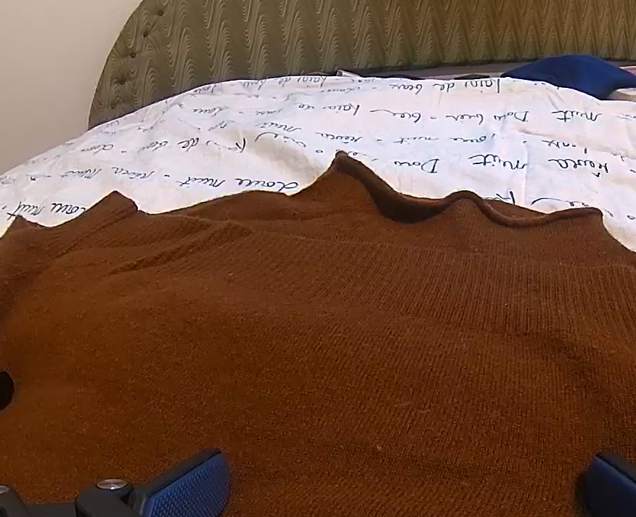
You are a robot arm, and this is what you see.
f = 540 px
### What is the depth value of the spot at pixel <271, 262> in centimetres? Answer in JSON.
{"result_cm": 26.0}

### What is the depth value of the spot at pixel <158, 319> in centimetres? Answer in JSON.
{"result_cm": 21.1}

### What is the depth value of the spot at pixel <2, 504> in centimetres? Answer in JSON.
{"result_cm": 7.6}

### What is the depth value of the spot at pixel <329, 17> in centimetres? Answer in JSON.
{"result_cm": 108.2}

